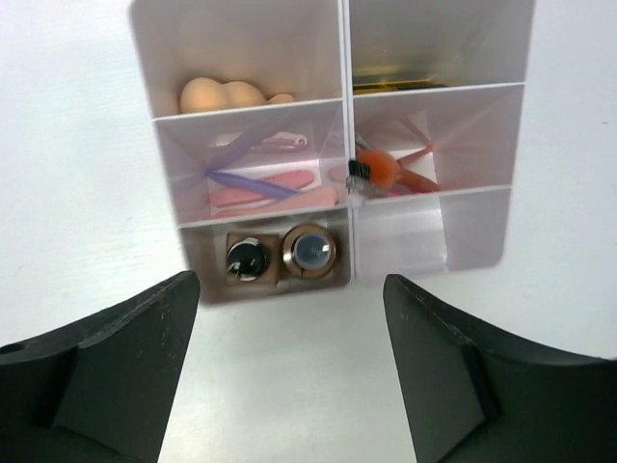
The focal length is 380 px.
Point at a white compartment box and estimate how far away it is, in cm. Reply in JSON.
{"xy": [309, 50], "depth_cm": 21.3}
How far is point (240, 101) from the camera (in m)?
0.23
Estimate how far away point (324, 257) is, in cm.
20.7
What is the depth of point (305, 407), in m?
0.29
